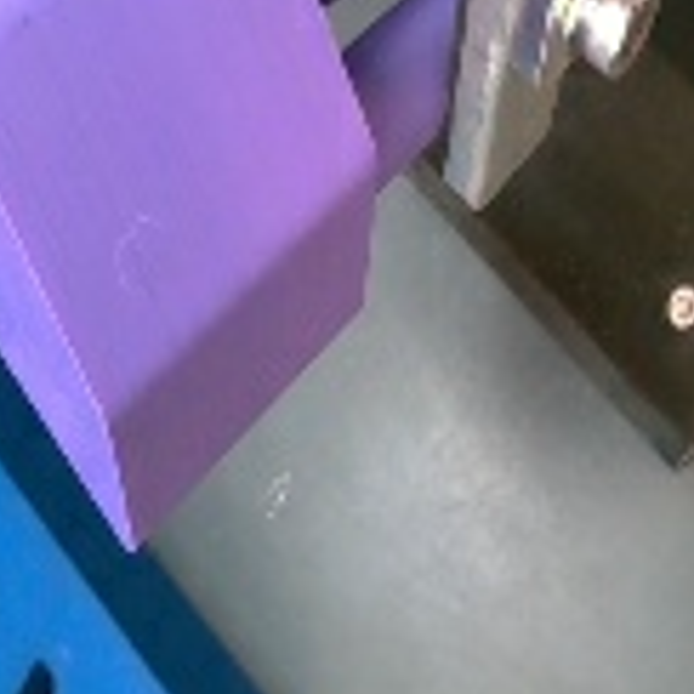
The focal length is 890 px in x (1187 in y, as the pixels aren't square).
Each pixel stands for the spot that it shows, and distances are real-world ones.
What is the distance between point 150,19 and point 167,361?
31 millimetres

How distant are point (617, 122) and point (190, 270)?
229 mm

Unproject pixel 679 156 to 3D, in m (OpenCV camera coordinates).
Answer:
(0.109, -0.047, 0.292)

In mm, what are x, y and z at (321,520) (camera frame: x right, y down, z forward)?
(-10, 47, 336)

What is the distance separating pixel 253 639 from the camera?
13.47 inches

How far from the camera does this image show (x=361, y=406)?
33.3cm

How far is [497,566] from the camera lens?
1.026 ft

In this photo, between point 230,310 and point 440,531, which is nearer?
point 230,310

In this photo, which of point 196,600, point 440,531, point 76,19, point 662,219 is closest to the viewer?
point 76,19

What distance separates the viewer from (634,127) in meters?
0.298

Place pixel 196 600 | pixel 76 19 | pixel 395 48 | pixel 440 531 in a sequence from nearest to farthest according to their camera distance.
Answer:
1. pixel 76 19
2. pixel 395 48
3. pixel 440 531
4. pixel 196 600

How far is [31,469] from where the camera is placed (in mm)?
338

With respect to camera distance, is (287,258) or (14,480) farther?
(14,480)

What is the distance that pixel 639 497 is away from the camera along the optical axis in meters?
0.298

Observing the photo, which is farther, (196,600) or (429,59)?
(196,600)

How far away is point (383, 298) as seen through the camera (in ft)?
1.089

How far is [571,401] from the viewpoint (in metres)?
0.307

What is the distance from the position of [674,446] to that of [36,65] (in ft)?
0.589

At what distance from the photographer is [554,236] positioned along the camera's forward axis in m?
0.304

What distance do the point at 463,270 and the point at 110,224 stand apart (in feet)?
0.764

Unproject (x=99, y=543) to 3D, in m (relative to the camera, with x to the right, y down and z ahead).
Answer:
(-0.092, 0.054, 0.336)

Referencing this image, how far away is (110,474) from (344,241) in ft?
0.131

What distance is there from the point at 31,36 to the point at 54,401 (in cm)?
3.7
